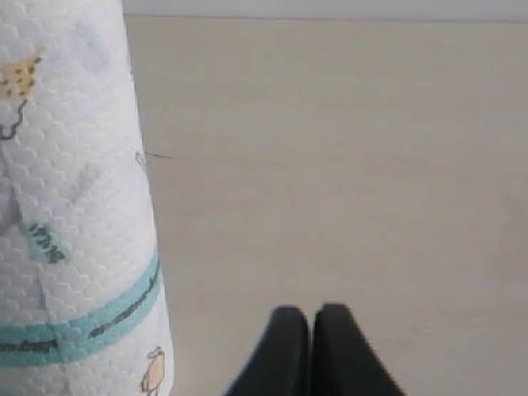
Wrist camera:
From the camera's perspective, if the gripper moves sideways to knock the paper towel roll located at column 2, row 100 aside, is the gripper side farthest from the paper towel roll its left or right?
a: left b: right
b
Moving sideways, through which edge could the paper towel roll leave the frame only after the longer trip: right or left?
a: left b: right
b
